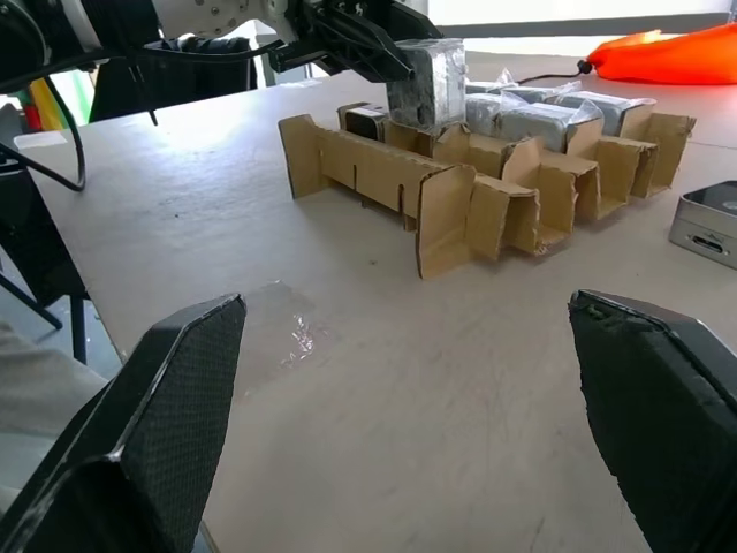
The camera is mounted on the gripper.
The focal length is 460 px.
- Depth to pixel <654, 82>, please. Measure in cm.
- I'd estimate 54.1 cm.
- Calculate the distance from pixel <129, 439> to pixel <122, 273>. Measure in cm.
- I'd say 21.0 cm.
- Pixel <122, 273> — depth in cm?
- Estimated at 24.2 cm.
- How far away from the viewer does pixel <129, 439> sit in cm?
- About 5.7 cm from the camera.
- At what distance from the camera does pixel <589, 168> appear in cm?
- Roughly 22.1 cm from the viewpoint.
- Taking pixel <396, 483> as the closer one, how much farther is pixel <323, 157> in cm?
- Just about 17.6 cm.
